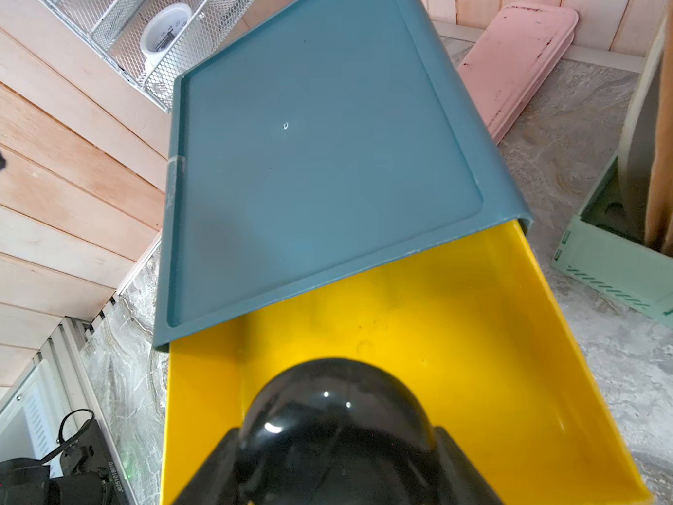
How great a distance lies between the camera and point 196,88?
0.25 meters

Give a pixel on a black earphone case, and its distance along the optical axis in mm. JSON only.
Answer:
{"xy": [337, 449], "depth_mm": 71}

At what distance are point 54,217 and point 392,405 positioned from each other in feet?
2.05

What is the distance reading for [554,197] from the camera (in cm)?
32.8

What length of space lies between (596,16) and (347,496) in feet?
1.68

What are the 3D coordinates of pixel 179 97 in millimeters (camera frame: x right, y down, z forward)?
(-117, -107, 245)

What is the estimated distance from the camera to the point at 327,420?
0.07 meters

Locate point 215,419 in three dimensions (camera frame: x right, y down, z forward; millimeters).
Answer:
(-70, 91, 189)

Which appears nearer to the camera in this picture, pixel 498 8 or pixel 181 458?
pixel 181 458

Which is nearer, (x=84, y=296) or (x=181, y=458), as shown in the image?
(x=181, y=458)

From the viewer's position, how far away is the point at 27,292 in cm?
52.5

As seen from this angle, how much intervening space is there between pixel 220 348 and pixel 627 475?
7.73 inches

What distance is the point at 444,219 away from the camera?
129 mm

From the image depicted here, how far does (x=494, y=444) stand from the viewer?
0.476ft

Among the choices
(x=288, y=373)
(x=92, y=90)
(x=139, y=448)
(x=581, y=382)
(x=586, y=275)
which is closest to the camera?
(x=288, y=373)

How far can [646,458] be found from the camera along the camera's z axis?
23.8cm

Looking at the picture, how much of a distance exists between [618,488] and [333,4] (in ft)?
0.85

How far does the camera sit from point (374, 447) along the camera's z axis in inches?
2.78
